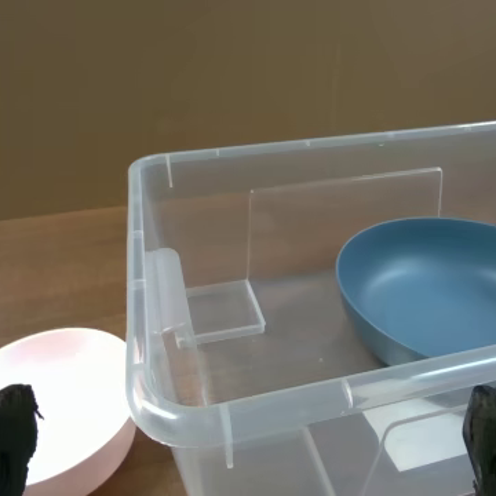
1. If you guide a person facing the camera toward the pink bowl at (64, 360) by clock directions, with 12 straight ahead, is it closer to 3 o'clock or 9 o'clock?
3 o'clock
2. To blur out the pink bowl at (64, 360) for privacy, which half of the image should I blur, right or left?
left
